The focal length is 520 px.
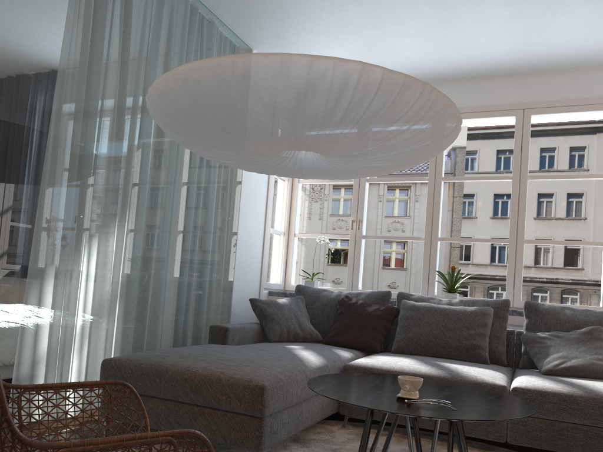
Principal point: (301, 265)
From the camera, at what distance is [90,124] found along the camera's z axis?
280 centimetres

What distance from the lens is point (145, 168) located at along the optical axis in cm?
320

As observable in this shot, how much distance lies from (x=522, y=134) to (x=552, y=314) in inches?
63.9

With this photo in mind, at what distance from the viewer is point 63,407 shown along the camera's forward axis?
2.72m

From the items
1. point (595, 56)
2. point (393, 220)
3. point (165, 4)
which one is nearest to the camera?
point (165, 4)

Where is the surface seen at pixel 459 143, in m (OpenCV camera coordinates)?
(17.70, -13.58, 58.28)

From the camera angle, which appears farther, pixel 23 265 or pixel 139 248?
pixel 139 248

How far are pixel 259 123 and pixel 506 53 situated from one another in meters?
2.87

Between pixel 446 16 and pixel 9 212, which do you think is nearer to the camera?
pixel 9 212

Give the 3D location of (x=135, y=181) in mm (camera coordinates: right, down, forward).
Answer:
(-996, -502, 3129)

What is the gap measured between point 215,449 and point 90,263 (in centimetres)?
120

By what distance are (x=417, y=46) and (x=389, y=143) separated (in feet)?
7.44

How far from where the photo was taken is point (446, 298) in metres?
4.25

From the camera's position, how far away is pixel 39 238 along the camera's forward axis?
2.54 m

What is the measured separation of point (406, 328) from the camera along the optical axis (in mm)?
3723

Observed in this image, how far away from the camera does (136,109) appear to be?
3.11 metres

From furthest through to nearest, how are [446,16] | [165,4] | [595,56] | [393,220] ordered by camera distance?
1. [393,220]
2. [595,56]
3. [446,16]
4. [165,4]

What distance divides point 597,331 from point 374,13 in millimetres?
2592

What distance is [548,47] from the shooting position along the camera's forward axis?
3.90 metres

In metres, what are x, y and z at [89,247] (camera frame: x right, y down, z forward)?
(-1.15, -0.10, 2.83)

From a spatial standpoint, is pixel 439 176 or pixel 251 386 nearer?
pixel 251 386

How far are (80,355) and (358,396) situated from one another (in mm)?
1701

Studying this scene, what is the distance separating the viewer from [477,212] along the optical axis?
2286 inches
